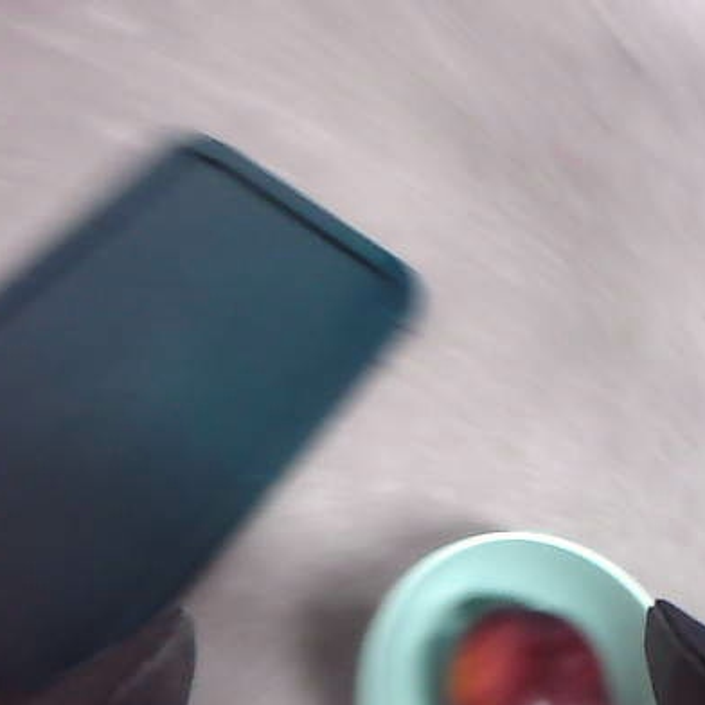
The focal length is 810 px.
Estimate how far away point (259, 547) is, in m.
0.351
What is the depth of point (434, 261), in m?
0.431
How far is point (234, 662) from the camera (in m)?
0.330
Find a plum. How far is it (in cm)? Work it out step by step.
Pixel: (535, 687)
Edges: (446, 686), (608, 694)
Size in the image = √((608 - 446)² + (694 - 686)²) = 162 px
Physical size ≈ 6.2 cm
Depth = focal length × physical size / size in the image = 810 × 6.2 / 162 = 31.0 cm
